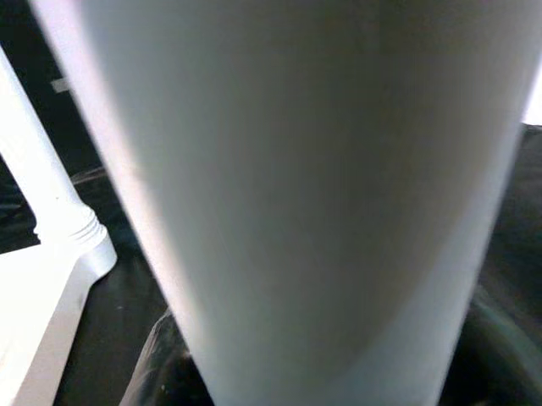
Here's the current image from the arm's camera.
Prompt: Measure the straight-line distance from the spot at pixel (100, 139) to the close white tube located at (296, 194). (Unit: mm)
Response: 27

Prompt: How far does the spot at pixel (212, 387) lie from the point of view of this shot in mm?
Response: 61

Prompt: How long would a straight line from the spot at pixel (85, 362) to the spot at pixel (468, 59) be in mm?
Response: 250

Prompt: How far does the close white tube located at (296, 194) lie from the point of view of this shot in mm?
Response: 36

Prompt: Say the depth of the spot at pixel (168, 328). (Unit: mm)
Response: 65

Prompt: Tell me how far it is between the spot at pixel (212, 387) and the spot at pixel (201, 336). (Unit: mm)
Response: 12

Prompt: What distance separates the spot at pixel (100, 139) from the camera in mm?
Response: 44

